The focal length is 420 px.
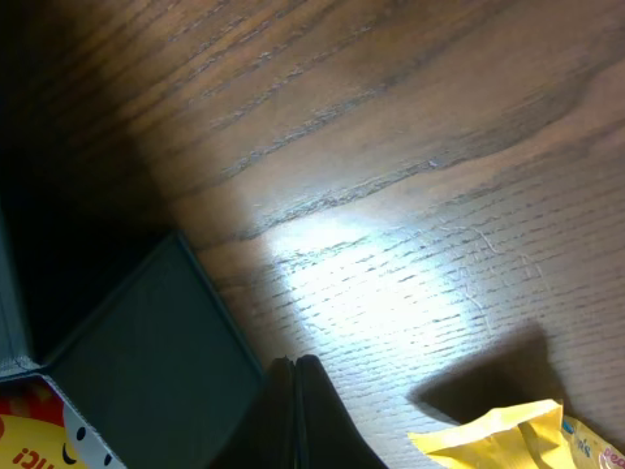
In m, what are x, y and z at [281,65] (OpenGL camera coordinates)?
(-0.010, 0.055, -0.138)

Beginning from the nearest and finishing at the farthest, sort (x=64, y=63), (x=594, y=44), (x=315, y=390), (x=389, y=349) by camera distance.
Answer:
(x=315, y=390) < (x=594, y=44) < (x=64, y=63) < (x=389, y=349)

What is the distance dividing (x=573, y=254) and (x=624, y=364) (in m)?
0.057

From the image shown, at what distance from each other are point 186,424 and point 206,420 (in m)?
0.011

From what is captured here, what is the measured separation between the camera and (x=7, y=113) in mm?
161

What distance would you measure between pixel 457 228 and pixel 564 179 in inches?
1.44

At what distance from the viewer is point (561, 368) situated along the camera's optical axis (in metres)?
0.178

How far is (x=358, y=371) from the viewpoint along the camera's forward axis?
0.648 feet

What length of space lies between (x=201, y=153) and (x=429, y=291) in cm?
10.3

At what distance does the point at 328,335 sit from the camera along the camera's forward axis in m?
0.190

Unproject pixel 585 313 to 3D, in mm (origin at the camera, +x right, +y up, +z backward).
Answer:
(103, -30, -164)

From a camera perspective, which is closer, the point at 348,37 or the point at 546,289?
the point at 348,37

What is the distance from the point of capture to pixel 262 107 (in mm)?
145

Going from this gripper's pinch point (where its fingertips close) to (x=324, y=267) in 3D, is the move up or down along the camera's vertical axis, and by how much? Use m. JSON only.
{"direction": "up", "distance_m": 0.021}

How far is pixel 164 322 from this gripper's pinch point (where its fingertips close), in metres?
0.059

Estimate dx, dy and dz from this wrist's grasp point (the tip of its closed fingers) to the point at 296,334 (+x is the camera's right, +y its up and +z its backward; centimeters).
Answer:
(-0.2, -1.1, -9.8)

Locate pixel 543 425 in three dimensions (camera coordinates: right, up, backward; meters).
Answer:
(0.089, -0.074, -0.168)

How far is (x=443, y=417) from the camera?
203 millimetres

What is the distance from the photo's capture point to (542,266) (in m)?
0.158

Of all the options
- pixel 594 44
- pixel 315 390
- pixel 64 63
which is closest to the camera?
pixel 315 390

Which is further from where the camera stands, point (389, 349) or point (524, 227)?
point (389, 349)

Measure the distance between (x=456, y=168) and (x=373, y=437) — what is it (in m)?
0.146

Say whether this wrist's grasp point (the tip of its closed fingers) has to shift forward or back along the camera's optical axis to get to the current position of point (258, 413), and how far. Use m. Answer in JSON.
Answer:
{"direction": "back", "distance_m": 0.027}

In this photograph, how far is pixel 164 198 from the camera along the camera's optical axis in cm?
16.9

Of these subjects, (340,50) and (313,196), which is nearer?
(340,50)

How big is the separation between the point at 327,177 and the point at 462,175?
46mm

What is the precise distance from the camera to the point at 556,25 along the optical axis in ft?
0.399
